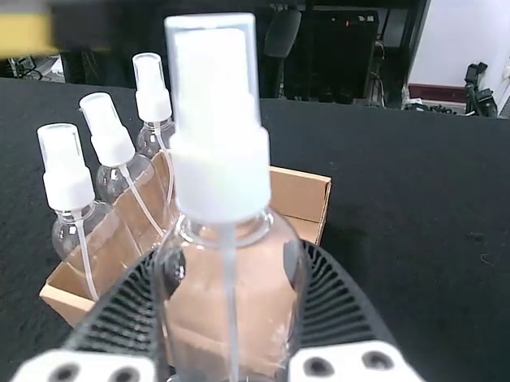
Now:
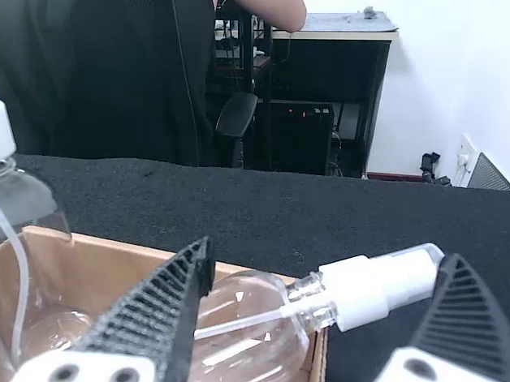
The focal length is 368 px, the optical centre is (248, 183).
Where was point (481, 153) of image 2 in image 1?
out of view
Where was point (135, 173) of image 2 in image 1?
hidden
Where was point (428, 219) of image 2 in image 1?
[426, 130]
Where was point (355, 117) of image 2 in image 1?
[401, 23]
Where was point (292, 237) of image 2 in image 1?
[328, 142]
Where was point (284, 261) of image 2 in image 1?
[322, 157]
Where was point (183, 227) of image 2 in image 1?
hidden
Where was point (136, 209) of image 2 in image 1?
hidden
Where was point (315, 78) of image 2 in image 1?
out of view
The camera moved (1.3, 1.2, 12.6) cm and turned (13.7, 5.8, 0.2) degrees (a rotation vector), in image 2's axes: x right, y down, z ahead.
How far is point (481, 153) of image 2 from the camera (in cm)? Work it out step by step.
Match in image 1: out of view, so can't triangulate
Depth by eye: about 104.8 cm
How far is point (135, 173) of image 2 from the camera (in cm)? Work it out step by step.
Match in image 1: hidden, so can't triangulate
Depth by eye: about 30.0 cm
